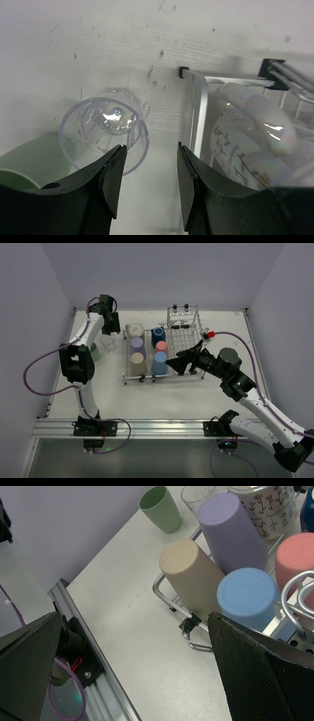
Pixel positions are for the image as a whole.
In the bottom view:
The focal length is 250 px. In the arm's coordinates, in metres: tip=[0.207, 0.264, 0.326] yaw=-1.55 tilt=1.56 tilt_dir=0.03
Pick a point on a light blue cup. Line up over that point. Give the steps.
Light blue cup: pixel (247, 595)
Going straight down, the gripper lands at: (257, 709)
Error right in the picture ≈ 0.050 m, after correcting for the viewing angle (in raw pixels, the point is left of the landing spot)
Error up in the picture ≈ 0.071 m
Picture right, in the arm's axes = (cos(yaw), sin(yaw)) = (cos(-1.55), sin(-1.55)) = (0.021, -1.000)
Picture up, in the arm's axes = (-sin(yaw), cos(yaw)) = (1.000, 0.021)
Move = error right × picture right + error up × picture up = 0.050 × (0.021, -1.000) + 0.071 × (1.000, 0.021) = (0.072, -0.049) m
Goal = tip + move = (0.207, 0.264) + (0.072, -0.049) = (0.279, 0.215) m
Length of the move = √(0.072² + (-0.049)²) = 0.087 m
Lined up before moving (within 0.02 m)? 0.087 ≥ 0.02, so no
